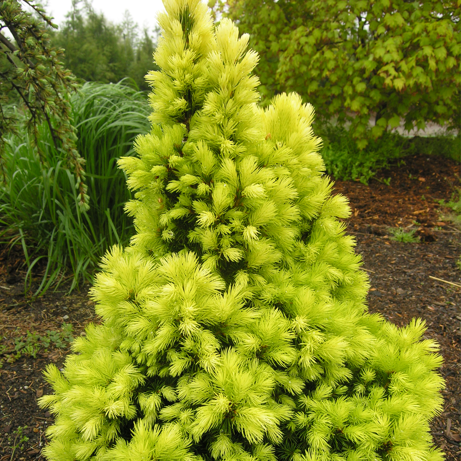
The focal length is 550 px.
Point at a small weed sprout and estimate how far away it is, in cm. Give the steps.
Position in the image: (403, 235)
Edges: (388, 232), (419, 239)
Size in the image = √((419 − 388)² + (239 − 232)²) = 32 px
Real size ≈ 13.0 cm
Distance from the camera = focal length × real size / size in the image = 550 × 13.0 / 32 = 223.4 cm
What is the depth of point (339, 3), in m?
2.640
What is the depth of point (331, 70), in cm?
274.4
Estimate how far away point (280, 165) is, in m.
1.345
